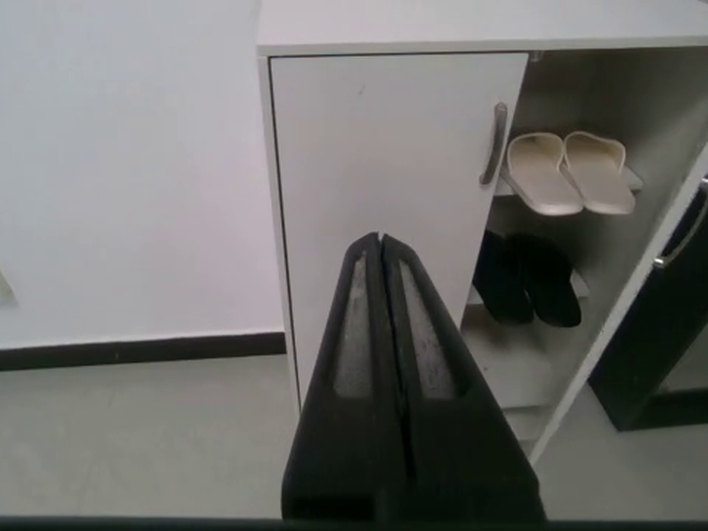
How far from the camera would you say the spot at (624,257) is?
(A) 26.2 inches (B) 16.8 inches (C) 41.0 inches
A
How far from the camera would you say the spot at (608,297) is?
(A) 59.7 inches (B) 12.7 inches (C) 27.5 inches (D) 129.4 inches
C
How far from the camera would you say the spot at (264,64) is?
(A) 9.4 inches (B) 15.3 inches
B
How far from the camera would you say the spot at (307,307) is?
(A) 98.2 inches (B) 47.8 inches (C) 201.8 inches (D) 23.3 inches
D
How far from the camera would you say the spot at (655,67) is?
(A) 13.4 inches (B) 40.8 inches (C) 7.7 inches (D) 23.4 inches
D
